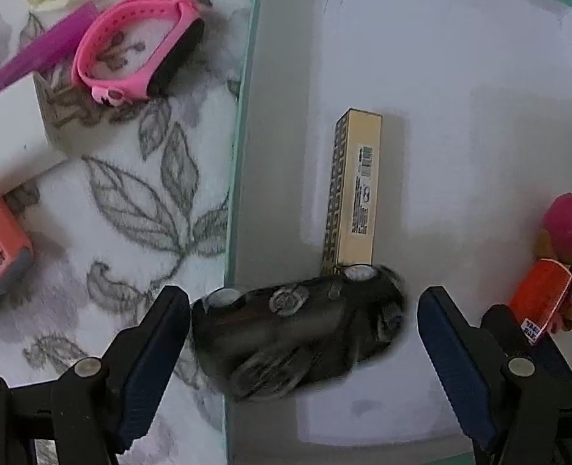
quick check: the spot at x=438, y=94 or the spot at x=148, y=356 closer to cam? The spot at x=148, y=356.
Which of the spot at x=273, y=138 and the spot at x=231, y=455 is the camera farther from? The spot at x=273, y=138.
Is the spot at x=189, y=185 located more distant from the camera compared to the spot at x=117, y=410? Yes.
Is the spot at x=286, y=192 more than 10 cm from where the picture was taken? Yes.
